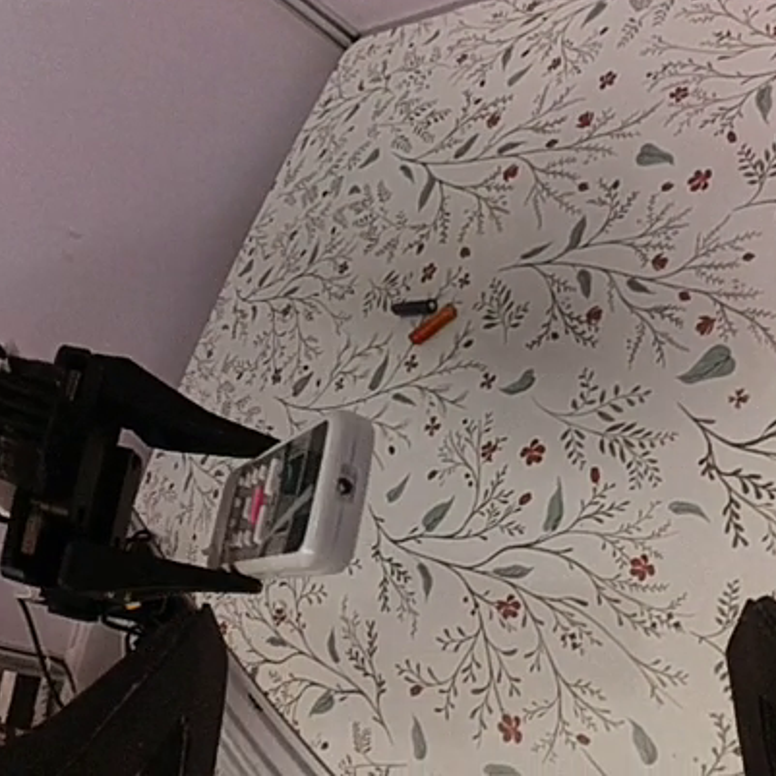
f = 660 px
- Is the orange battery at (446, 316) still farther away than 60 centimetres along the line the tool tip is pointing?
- No
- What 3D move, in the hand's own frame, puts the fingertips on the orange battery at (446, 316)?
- Left by 0.6 inches / down by 4.9 inches / forward by 15.2 inches
